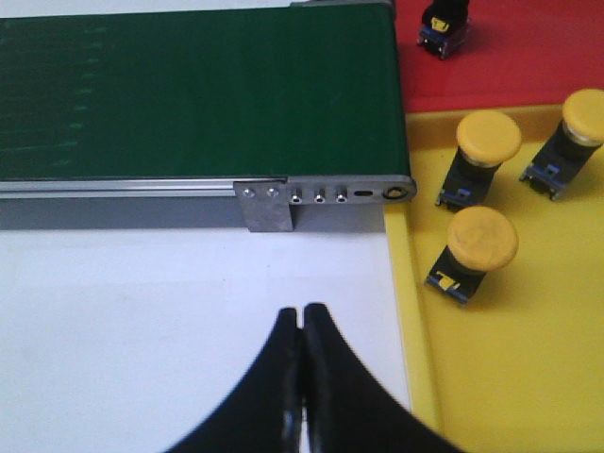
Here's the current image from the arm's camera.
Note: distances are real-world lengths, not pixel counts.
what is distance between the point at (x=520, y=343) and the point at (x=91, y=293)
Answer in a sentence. A string stretched from the point at (x=520, y=343) to the point at (x=91, y=293) would measure 296 millimeters.
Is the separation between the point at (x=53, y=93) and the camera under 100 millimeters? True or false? false
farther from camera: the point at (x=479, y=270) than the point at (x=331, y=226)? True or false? false
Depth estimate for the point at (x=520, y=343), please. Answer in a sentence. The distance from the camera to the point at (x=520, y=343) is 303 millimeters.
